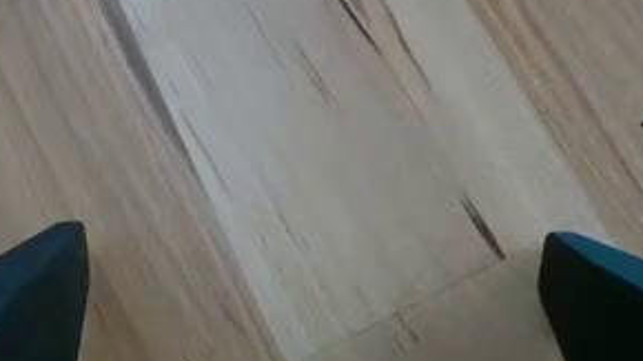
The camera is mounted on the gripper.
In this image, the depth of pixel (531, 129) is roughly 4.9 in.
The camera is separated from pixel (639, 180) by 4.8 in.
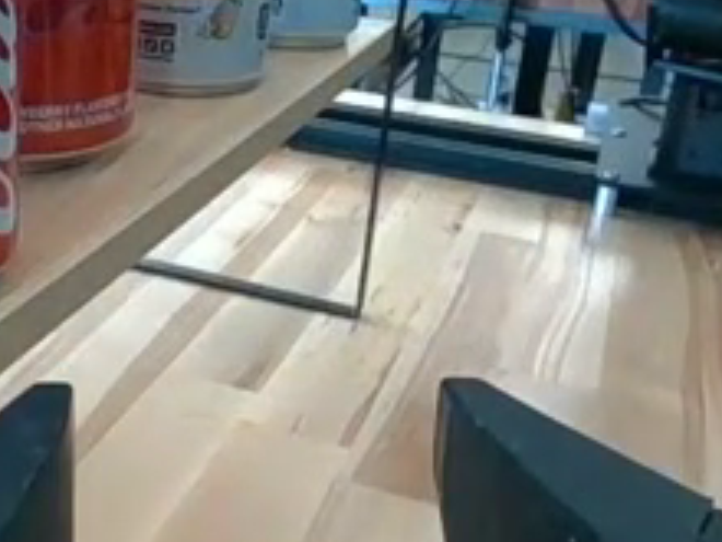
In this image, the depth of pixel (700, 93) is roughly 28.2 in.
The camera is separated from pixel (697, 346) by 22.3 in.
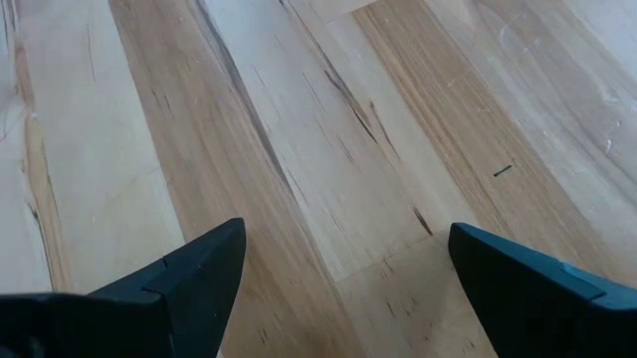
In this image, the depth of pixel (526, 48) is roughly 5.3 in.
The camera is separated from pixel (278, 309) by 4.5 in.
